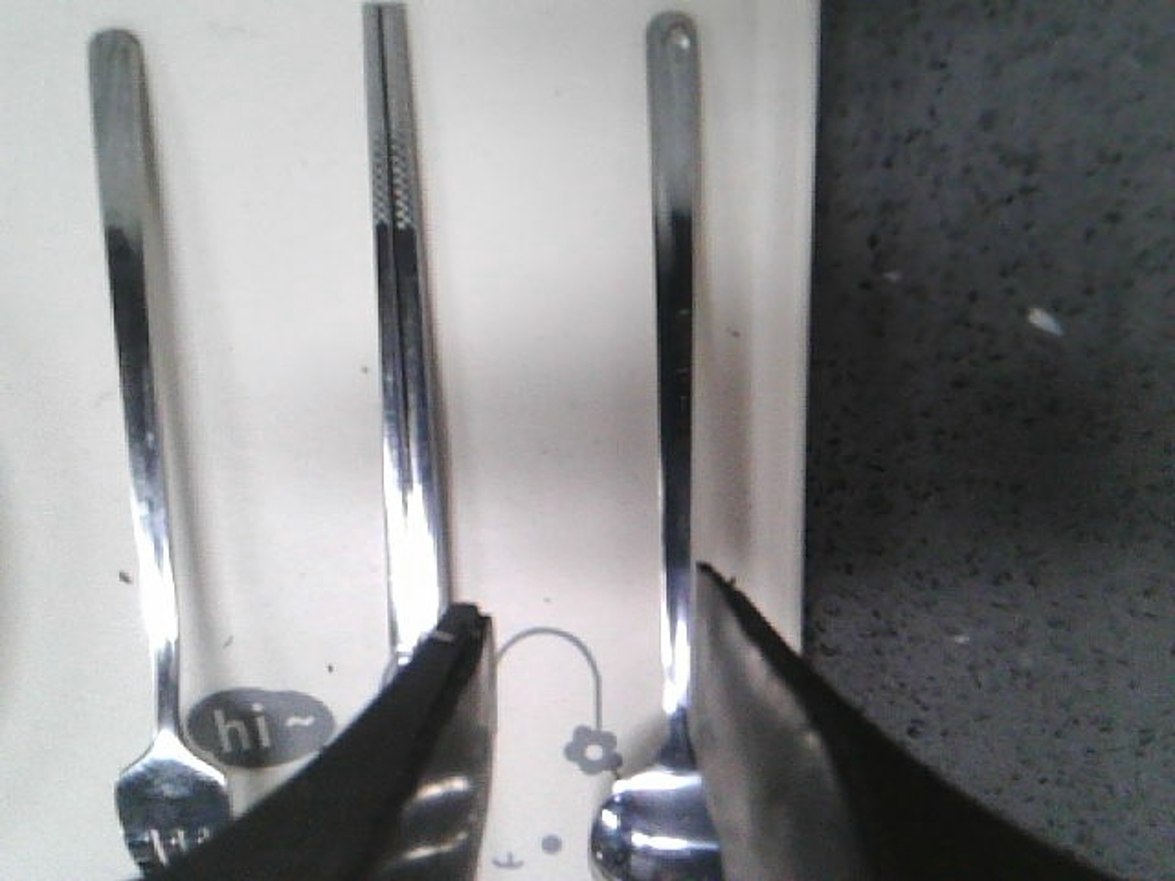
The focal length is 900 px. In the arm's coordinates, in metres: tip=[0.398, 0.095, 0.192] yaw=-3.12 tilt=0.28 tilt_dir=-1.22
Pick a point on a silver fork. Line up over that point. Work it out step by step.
Silver fork: at (169, 797)
Where the gripper would land: (633, 541)
Gap right in the image ≈ -0.094 m
Gap up in the image ≈ -0.048 m
Image right, in the arm's axes = (cos(yaw), sin(yaw)) = (cos(-3.12), sin(-3.12)) = (-1.000, -0.022)
Image up, in the arm's axes = (-sin(yaw), cos(yaw)) = (0.022, -1.000)
Move = gap right × image right + gap up × image up = -0.094 × (-1.000, -0.022) + (-0.048) × (0.022, -1.000) = (0.093, 0.050) m
New position = tip + move = (0.398, 0.095) + (0.093, 0.050) = (0.491, 0.145) m
Distance to move = √(0.093² + 0.050²) = 0.106 m
Lined up before moving (within 0.02 m)? 0.106 ≥ 0.02, so no
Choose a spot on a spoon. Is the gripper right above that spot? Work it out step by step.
Spoon: at (654, 834)
Where the gripper would land: (633, 541)
Gap right in the image ≈ 0.003 m
Gap up in the image ≈ -0.064 m
Image right, in the arm's axes = (cos(yaw), sin(yaw)) = (cos(-3.12), sin(-3.12)) = (-1.000, -0.022)
Image up, in the arm's axes = (-sin(yaw), cos(yaw)) = (0.022, -1.000)
Move = gap right × image right + gap up × image up = 0.003 × (-1.000, -0.022) + (-0.064) × (0.022, -1.000) = (-0.004, 0.064) m
New position = tip + move = (0.398, 0.095) + (-0.004, 0.064) = (0.394, 0.159) m
Distance to move = √((-0.004)² + 0.064²) = 0.064 m
Lined up (within 0.02 m)? 0.064 ≥ 0.02, so no
